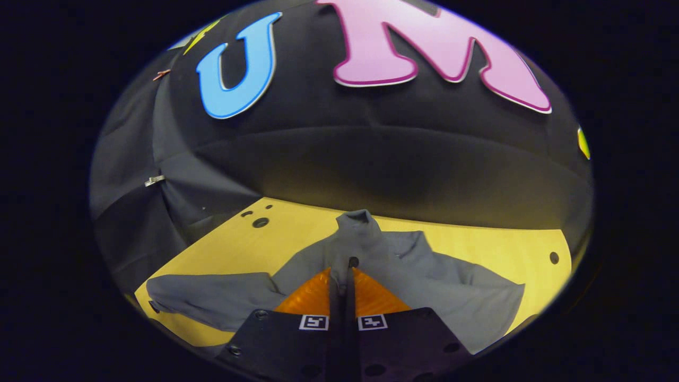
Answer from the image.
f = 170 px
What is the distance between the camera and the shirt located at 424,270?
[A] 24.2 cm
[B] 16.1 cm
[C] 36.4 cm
A

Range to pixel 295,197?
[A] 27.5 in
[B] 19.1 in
B

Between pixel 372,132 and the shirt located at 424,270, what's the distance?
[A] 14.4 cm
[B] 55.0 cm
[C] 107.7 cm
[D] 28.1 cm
D

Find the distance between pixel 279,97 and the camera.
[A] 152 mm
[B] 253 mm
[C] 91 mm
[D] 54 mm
B

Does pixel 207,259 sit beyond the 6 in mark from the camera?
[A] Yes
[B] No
A

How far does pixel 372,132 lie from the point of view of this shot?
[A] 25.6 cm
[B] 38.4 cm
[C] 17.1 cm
A

